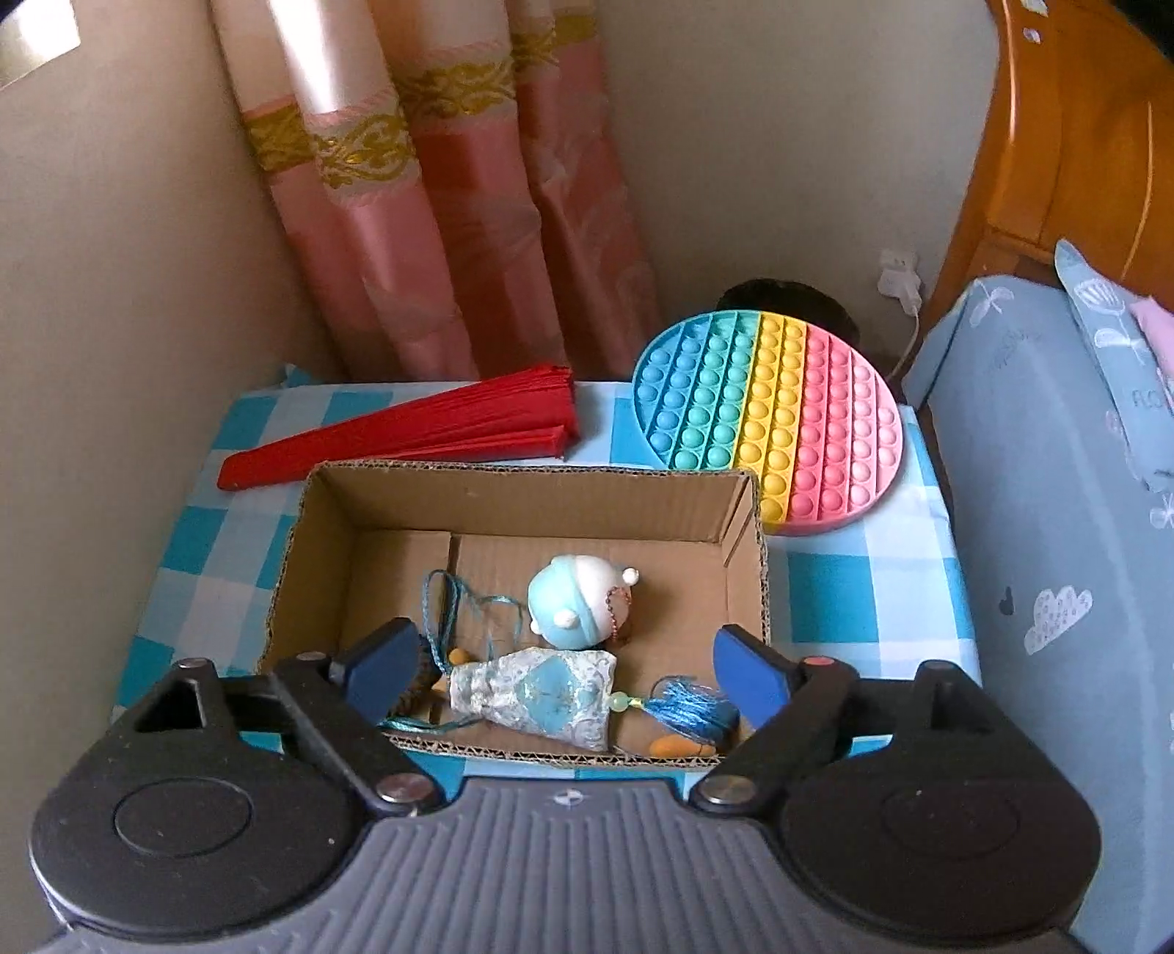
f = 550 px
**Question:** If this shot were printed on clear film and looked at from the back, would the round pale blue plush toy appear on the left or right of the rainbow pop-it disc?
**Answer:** right

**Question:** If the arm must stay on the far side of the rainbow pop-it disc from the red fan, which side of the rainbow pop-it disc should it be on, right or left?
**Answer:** right

